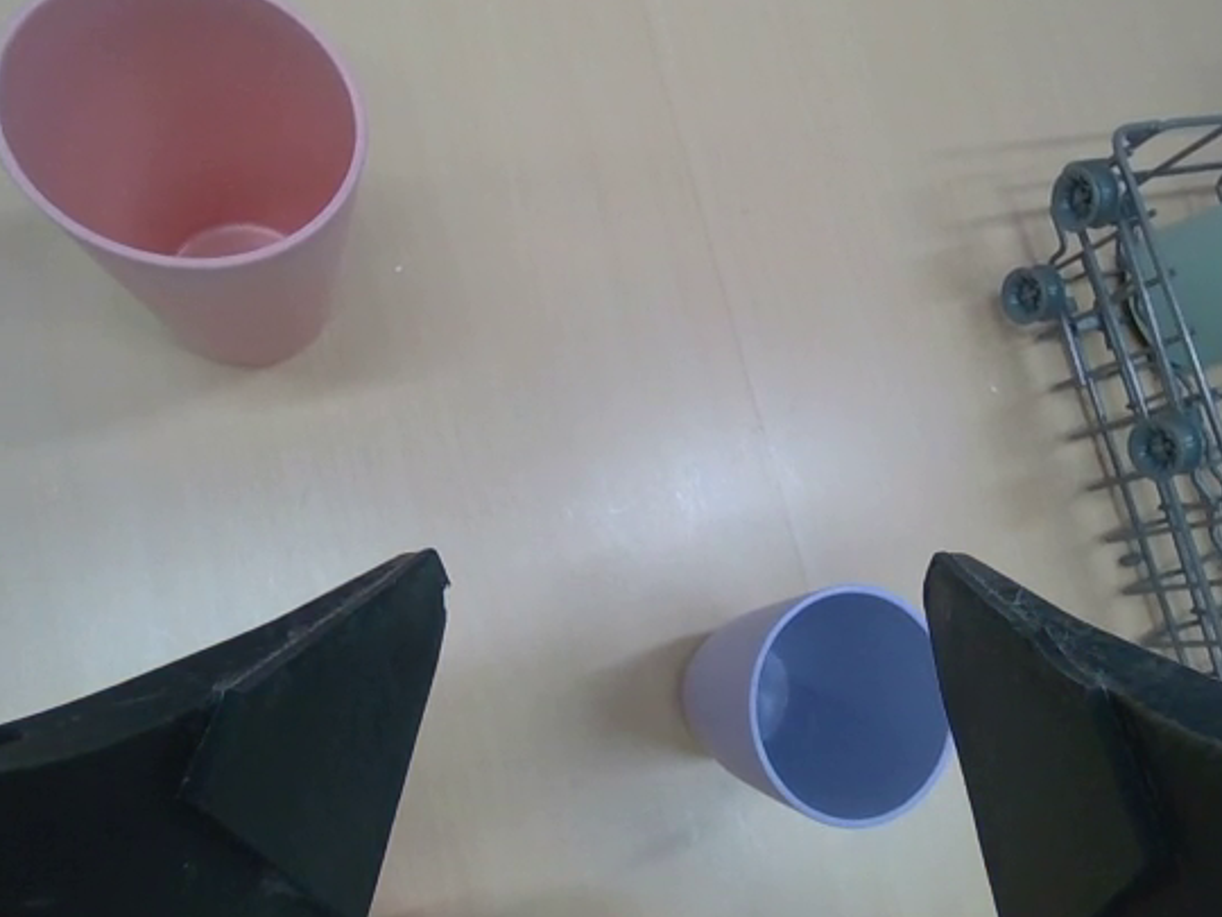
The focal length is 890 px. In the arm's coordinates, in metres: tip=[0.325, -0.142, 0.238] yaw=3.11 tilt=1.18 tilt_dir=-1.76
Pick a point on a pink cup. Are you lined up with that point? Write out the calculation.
Pink cup: pixel (177, 118)
Going straight down, the gripper lands at: (507, 652)
Gap right in the image ≈ -0.122 m
Gap up in the image ≈ 0.155 m
Image right, in the arm's axes = (cos(yaw), sin(yaw)) = (cos(3.11), sin(3.11)) = (-1.000, 0.032)
Image up, in the arm's axes = (-sin(yaw), cos(yaw)) = (-0.032, -1.000)
Move = gap right × image right + gap up × image up = -0.122 × (-1.000, 0.032) + 0.155 × (-0.032, -1.000) = (0.117, -0.159) m
Target = tip + move = (0.325, -0.142) + (0.117, -0.159) = (0.442, -0.301) m
Length of the move = √(0.117² + (-0.159)²) = 0.197 m
Lined up (within 0.02 m)? 0.197 ≥ 0.02, so no
